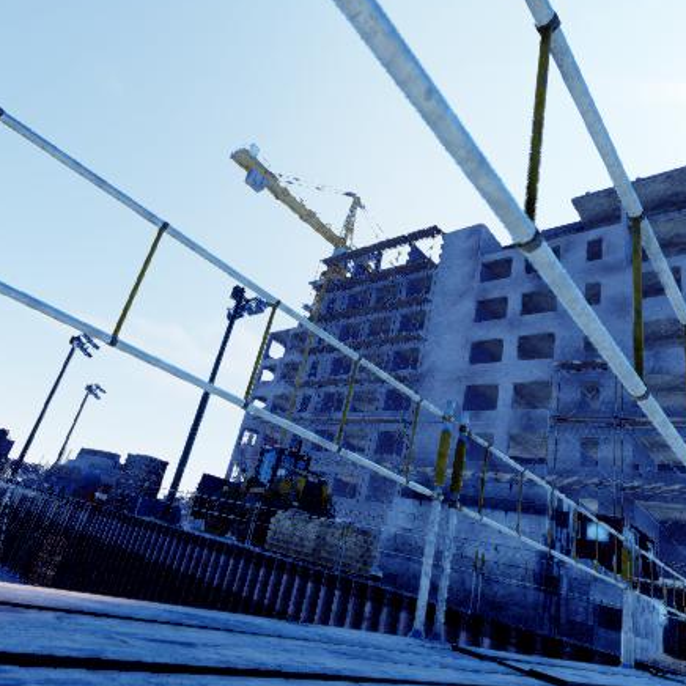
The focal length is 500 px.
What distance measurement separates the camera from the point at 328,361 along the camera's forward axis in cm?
5426

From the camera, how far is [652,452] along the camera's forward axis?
118ft

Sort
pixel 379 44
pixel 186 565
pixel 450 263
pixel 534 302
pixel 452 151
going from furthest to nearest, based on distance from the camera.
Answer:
pixel 450 263 → pixel 534 302 → pixel 186 565 → pixel 452 151 → pixel 379 44

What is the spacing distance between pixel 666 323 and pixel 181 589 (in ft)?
114

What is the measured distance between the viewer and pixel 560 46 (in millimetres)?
991

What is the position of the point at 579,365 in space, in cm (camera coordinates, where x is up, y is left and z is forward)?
(-156, -1628, 3566)

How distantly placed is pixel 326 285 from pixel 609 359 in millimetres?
56186

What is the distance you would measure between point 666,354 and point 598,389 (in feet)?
19.2

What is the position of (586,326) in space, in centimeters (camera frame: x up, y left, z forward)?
(3, -44, 94)

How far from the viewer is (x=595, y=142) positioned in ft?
3.85

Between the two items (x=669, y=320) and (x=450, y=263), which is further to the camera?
(x=450, y=263)

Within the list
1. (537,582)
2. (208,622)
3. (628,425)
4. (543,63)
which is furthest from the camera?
(628,425)

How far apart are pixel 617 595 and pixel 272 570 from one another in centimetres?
882

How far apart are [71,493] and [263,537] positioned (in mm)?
13905

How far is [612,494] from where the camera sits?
104ft

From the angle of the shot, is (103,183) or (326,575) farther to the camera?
(326,575)

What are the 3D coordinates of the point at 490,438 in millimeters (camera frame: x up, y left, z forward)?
(-7730, -11851, 41689)

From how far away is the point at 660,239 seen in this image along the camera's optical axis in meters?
39.8

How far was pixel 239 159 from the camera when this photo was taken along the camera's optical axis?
6907 cm

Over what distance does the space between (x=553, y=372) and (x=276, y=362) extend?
3256 cm

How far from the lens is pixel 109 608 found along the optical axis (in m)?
1.30

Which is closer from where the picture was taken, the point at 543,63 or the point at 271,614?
the point at 543,63

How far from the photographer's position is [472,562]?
11817 mm
